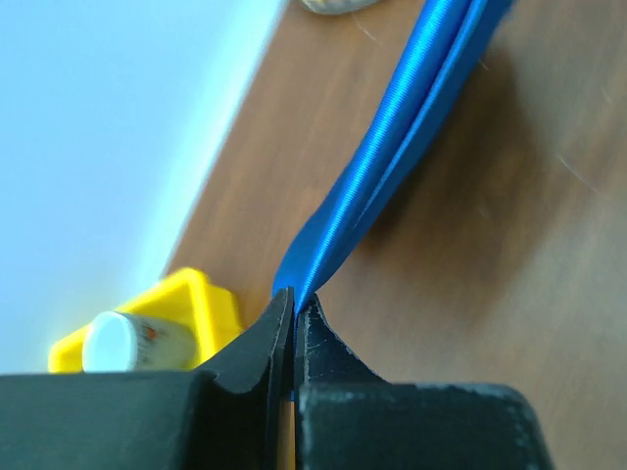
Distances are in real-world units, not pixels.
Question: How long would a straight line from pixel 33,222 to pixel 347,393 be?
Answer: The 3D distance between pixel 33,222 and pixel 347,393 comes to 44.6 centimeters.

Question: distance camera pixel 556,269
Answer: The range from the camera to pixel 556,269 is 26.8 centimeters.

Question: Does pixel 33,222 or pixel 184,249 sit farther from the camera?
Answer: Comparing pixel 33,222 with pixel 184,249, the object at greater depth is pixel 184,249.

